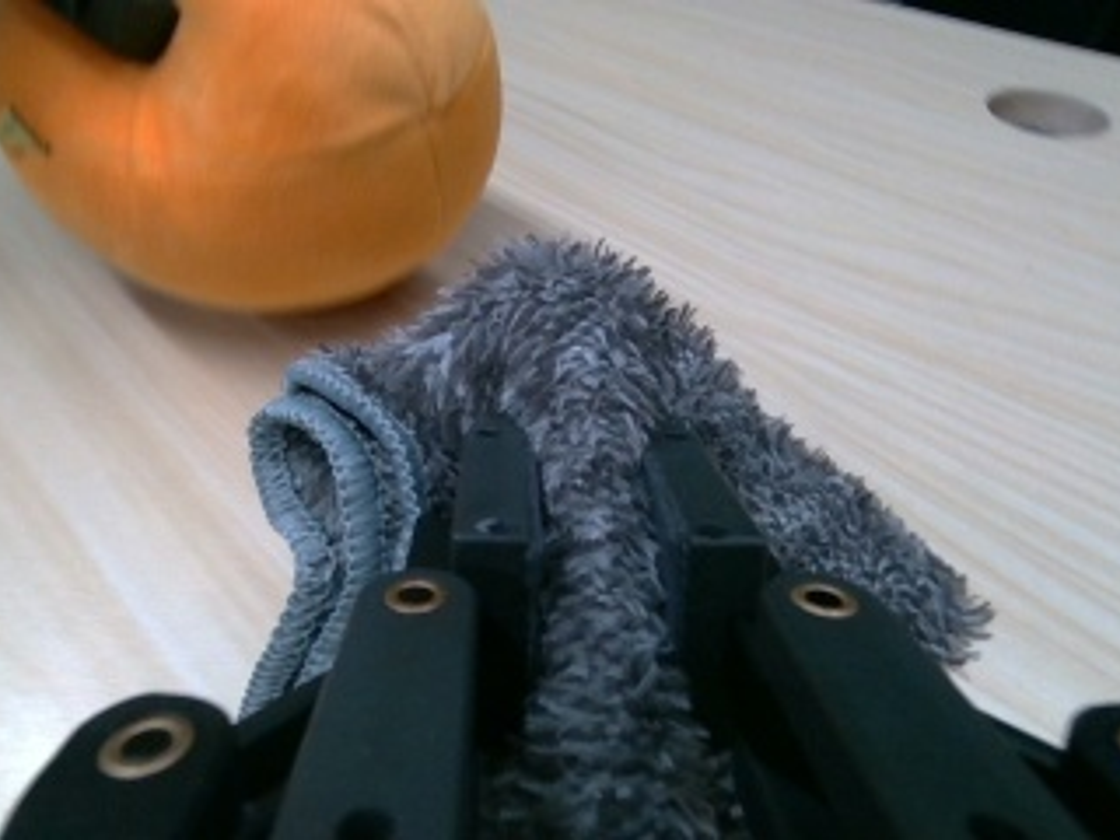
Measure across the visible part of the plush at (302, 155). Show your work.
Actual size ≈ 13.7 cm
Edges: (8, 155), (491, 155)
Apparent size = 491 - 8 = 483 px
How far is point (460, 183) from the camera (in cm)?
21.5
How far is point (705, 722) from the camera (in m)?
0.074
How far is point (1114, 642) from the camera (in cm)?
16.4
